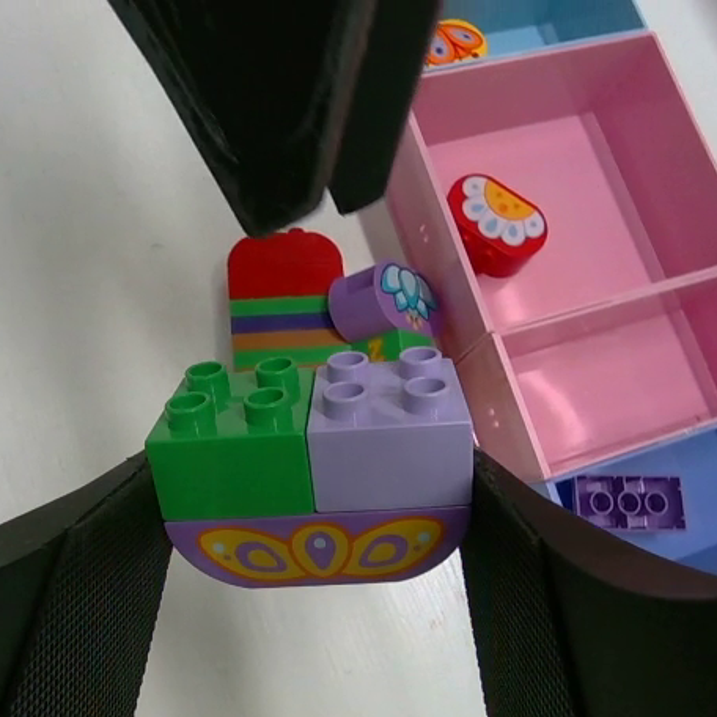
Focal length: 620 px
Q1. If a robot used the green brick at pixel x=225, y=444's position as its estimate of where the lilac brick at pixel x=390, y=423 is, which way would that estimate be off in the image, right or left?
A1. Left

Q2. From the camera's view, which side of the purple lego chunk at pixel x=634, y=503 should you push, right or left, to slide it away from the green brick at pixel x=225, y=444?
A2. Left

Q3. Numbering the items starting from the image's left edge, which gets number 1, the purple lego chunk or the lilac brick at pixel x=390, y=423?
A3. The lilac brick

